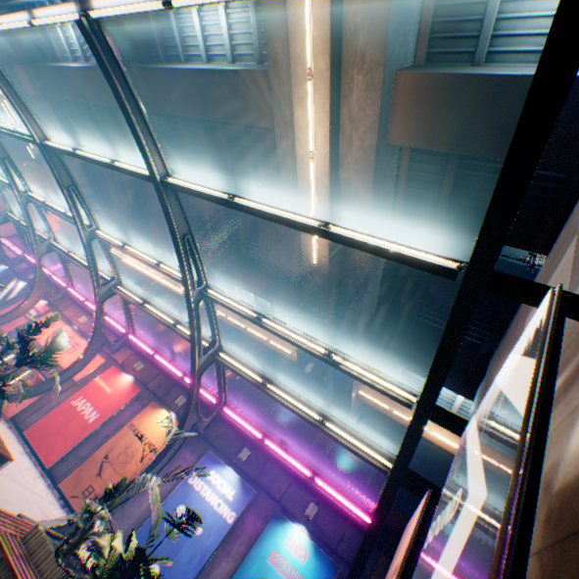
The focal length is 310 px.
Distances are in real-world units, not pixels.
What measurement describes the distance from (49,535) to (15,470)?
21.2 ft

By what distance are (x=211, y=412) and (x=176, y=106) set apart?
15.3 m

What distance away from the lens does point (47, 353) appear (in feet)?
32.4

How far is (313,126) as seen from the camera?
10.6 meters

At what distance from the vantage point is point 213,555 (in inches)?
412

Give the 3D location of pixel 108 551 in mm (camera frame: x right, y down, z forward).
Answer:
(-3482, 5035, 6141)

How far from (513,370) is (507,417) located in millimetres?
647

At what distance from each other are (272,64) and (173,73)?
712 centimetres

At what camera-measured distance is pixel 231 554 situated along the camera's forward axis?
10.5 m

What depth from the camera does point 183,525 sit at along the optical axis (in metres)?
6.14

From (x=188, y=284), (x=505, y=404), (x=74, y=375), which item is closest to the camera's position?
(x=505, y=404)

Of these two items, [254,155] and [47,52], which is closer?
[254,155]

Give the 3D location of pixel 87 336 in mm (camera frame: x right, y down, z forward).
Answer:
(-11676, 2725, 18504)

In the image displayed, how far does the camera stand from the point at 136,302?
1446 centimetres

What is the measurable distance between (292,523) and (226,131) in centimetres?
1858

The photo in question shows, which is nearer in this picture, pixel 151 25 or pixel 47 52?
pixel 151 25

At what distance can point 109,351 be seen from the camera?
57.8 ft

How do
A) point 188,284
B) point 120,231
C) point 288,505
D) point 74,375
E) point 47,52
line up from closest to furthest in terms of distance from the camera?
point 188,284 < point 288,505 < point 74,375 < point 47,52 < point 120,231

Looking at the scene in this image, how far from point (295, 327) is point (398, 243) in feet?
50.5

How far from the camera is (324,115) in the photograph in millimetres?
10182

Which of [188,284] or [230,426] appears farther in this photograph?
[230,426]

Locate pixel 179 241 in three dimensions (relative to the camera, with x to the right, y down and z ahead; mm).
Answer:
(-3028, -1329, 8764)

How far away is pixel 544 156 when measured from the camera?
843cm
